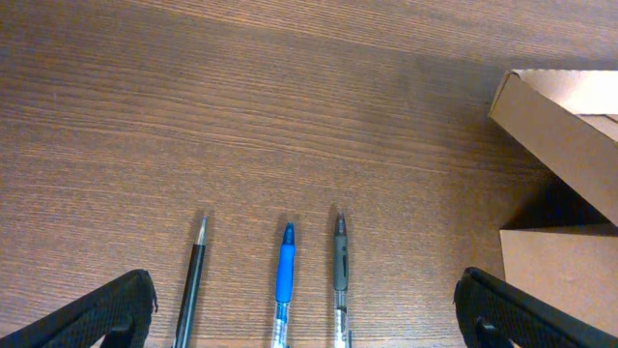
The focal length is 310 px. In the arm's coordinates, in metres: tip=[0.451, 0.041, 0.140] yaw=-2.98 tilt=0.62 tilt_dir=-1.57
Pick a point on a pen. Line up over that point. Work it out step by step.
Pen: pixel (288, 249)
Going straight down, the gripper lands at: (286, 249)
Gap right in the image ≈ 0.001 m
Gap up in the image ≈ 0.000 m
Image right, in the arm's axes = (cos(yaw), sin(yaw)) = (cos(-2.98), sin(-2.98)) = (-0.987, -0.161)
Image up, in the arm's axes = (-sin(yaw), cos(yaw)) = (0.161, -0.987)
Move = gap right × image right + gap up × image up = 0.001 × (-0.987, -0.161) + 0.000 × (0.161, -0.987) = (-0.001, 0.000) m
Target = tip + move = (0.451, 0.041) + (-0.001, 0.000) = (0.450, 0.041) m
Distance to move = √((-0.001)² + 0.000²) = 0.001 m
Lined up before the move (within 0.02 m)? 0.001 < 0.02, so yes
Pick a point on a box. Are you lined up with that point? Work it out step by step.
Box: pixel (554, 107)
Going straight down, the gripper lands at: (286, 249)
Gap right in the image ≈ 0.177 m
Gap up in the image ≈ 0.097 m
Image right, in the arm's axes = (cos(yaw), sin(yaw)) = (cos(-2.98), sin(-2.98)) = (-0.987, -0.161)
Image up, in the arm's axes = (-sin(yaw), cos(yaw)) = (0.161, -0.987)
Move = gap right × image right + gap up × image up = 0.177 × (-0.987, -0.161) + 0.097 × (0.161, -0.987) = (-0.159, -0.124) m
Target = tip + move = (0.451, 0.041) + (-0.159, -0.124) = (0.292, -0.083) m
Distance to move = √((-0.159)² + (-0.124)²) = 0.202 m
Lined up (within 0.02 m)? 0.202 ≥ 0.02, so no
